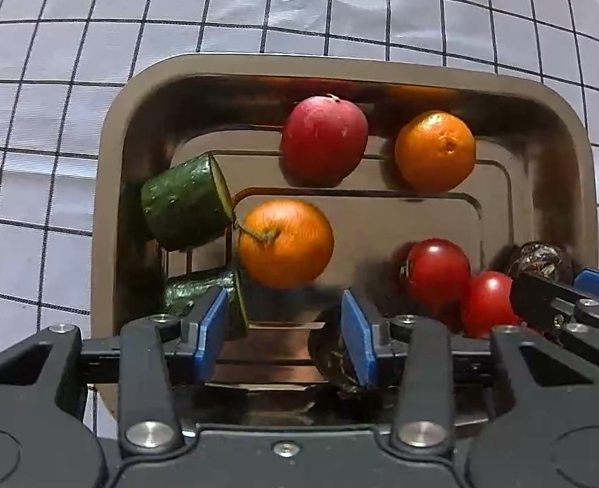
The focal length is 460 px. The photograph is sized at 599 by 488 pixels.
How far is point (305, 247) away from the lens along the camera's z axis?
20.4 cm

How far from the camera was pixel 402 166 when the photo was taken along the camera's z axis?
0.224 meters

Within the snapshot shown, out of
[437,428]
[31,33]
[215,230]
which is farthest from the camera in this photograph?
[31,33]

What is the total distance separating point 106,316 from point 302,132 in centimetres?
12.1

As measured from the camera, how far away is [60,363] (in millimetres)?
79

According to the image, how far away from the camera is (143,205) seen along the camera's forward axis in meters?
0.195

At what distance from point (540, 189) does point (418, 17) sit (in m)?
0.127

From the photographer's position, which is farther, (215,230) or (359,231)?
(359,231)

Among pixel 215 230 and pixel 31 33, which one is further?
pixel 31 33

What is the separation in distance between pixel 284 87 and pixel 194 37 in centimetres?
7.1

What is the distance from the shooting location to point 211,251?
0.753 ft

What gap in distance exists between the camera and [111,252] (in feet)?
0.634

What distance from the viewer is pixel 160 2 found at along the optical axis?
0.768ft

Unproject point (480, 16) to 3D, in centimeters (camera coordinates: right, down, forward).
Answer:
(11.8, -14.3, 25.3)

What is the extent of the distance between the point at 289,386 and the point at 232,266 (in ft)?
0.226

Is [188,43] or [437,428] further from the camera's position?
[188,43]

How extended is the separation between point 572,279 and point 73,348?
0.236 meters

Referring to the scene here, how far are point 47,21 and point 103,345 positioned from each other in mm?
231

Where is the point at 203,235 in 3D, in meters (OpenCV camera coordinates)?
(-0.043, -0.003, 0.206)

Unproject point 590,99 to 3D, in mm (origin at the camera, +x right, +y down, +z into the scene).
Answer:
(202, -93, 259)

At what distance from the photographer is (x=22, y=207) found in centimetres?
22.2

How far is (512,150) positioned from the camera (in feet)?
0.802

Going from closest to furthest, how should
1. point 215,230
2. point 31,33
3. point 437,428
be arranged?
1. point 437,428
2. point 215,230
3. point 31,33
